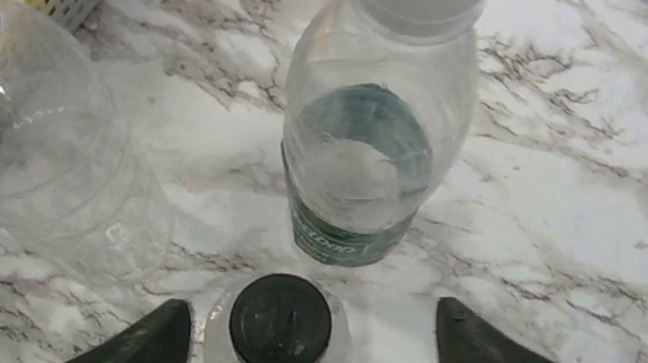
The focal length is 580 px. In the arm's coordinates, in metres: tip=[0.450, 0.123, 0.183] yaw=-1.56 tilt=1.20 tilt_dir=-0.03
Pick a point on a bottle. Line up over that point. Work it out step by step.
Bottle: at (381, 84)
Spot straight below the gripper: (307, 327)
Gap right in the image ~ 0.018 m
Gap up in the image ~ 0.060 m
Image right, in the arm's axes = (cos(yaw), sin(yaw)) = (cos(-1.56), sin(-1.56)) = (0.011, -1.000)
Image up, in the arm's axes = (-sin(yaw), cos(yaw)) = (1.000, 0.011)
Move = gap right * image right + gap up * image up = 0.018 * (0.011, -1.000) + 0.060 * (1.000, 0.011) = (0.060, -0.017) m
Goal = tip + move = (0.450, 0.123) + (0.060, -0.017) = (0.510, 0.106) m
Distance to move = sqrt(0.060**2 + (-0.017)**2) = 0.062 m
Lined up to begin with (within 0.02 m)? 0.062 >= 0.02, so no
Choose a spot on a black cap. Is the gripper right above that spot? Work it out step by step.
Black cap: at (280, 315)
Spot straight below the gripper: (307, 327)
Gap right in the image ~ -0.008 m
Gap up in the image ~ 0.003 m
Image right, in the arm's axes = (cos(yaw), sin(yaw)) = (cos(-1.56), sin(-1.56)) = (0.011, -1.000)
Image up, in the arm's axes = (-sin(yaw), cos(yaw)) = (1.000, 0.011)
Move = gap right * image right + gap up * image up = -0.008 * (0.011, -1.000) + 0.003 * (1.000, 0.011) = (0.003, 0.008) m
Goal = tip + move = (0.450, 0.123) + (0.003, 0.008) = (0.453, 0.131) m
Distance to move = sqrt(0.003**2 + 0.008**2) = 0.009 m
Lined up (within 0.02 m)? 0.009 < 0.02, so yes
